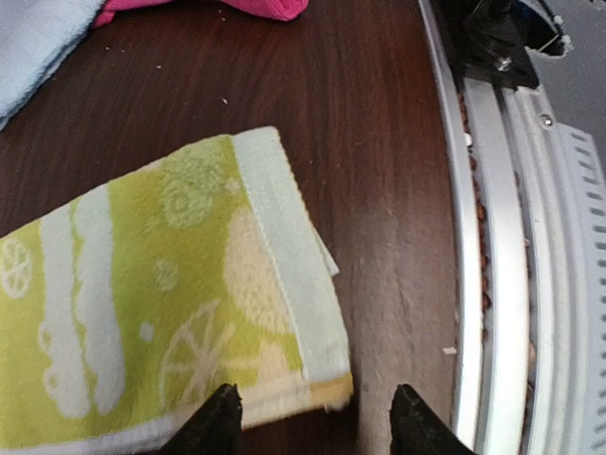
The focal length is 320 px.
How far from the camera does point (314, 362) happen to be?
119 millimetres

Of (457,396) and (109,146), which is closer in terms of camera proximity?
(457,396)

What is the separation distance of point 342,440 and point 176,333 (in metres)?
0.082

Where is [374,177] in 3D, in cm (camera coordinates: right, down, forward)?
(3.0, -2.8, 14.4)

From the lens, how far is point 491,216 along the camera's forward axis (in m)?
0.141

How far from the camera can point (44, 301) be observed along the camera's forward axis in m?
0.121

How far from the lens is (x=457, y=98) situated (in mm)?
160

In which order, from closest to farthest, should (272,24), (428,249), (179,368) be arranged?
(179,368), (428,249), (272,24)

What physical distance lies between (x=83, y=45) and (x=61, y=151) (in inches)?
3.90

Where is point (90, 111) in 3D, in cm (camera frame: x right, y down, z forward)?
(-13.3, -7.6, 15.1)

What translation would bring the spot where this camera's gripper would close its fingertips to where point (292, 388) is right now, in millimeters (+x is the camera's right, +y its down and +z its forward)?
(-9, 7, 24)

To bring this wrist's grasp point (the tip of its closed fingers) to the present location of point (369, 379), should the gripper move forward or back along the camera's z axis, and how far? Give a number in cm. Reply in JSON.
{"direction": "forward", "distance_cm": 2.8}

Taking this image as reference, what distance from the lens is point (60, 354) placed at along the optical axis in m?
0.115

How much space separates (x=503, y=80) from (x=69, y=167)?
0.264m

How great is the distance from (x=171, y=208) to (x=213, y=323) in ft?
0.177

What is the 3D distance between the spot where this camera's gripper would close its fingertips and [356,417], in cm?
3.6

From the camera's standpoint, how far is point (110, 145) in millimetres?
145

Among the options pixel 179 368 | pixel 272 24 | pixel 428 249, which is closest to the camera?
pixel 179 368

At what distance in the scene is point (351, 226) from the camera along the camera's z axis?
138mm

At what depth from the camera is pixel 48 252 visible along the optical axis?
0.414ft

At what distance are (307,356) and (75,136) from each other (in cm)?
17.5

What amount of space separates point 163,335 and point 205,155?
8.2 centimetres

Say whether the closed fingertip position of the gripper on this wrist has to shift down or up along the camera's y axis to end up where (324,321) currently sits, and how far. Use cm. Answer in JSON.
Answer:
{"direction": "up", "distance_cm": 1.9}

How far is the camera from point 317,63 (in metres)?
0.162

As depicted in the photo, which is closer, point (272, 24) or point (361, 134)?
point (361, 134)

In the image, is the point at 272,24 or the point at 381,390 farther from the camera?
the point at 272,24

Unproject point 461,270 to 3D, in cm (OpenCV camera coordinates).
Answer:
(6.9, 1.5, 13.4)
